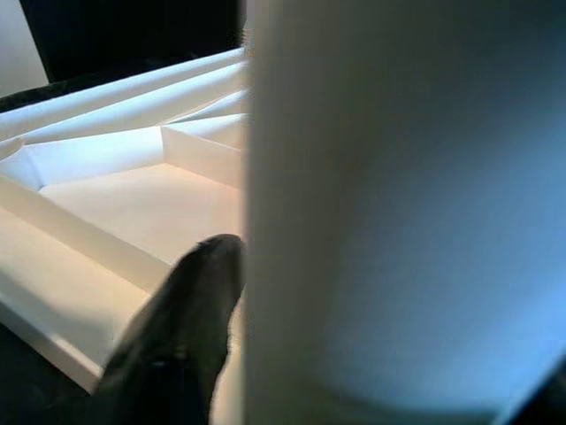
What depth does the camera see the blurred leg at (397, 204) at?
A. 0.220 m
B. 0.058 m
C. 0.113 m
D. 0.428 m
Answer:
B. 0.058 m
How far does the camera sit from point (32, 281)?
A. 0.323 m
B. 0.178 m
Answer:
B. 0.178 m
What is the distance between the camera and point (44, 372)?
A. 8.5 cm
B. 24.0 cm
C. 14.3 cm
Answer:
C. 14.3 cm
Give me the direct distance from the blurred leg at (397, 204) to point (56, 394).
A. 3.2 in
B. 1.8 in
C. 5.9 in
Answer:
C. 5.9 in
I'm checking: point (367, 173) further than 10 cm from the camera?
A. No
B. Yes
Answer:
A. No
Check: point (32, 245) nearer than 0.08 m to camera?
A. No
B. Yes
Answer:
A. No
